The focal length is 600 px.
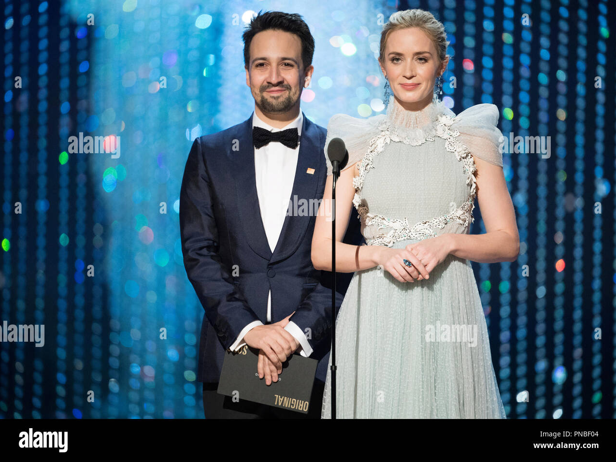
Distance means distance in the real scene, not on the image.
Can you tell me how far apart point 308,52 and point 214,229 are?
0.83 m

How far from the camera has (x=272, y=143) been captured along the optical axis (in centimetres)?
249

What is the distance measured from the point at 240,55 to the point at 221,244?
930mm

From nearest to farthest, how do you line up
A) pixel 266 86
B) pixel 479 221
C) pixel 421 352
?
pixel 421 352 → pixel 266 86 → pixel 479 221

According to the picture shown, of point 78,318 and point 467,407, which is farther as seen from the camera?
point 78,318

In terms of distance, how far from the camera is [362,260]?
2.13 metres

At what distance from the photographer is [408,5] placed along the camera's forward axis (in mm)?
2740

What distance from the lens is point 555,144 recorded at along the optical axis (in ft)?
9.11

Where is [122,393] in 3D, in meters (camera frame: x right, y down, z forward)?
(-0.89, 0.78, 2.91)

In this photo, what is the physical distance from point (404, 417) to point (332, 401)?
25 centimetres

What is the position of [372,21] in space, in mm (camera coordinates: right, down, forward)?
(293, -951, 2732)

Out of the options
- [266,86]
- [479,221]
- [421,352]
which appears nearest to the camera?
[421,352]

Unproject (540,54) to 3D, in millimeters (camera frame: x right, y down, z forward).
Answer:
(1063, -806, 2753)

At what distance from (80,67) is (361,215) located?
1.60 metres

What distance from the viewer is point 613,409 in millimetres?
2826

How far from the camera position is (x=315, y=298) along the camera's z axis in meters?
2.33

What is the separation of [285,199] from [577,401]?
1.68m

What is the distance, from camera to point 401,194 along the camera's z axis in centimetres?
210

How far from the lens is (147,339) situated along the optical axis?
2884 millimetres

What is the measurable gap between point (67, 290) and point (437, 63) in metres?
2.01

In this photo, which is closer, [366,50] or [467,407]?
[467,407]

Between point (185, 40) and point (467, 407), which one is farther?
point (185, 40)

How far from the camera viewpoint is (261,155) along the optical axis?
2477 millimetres
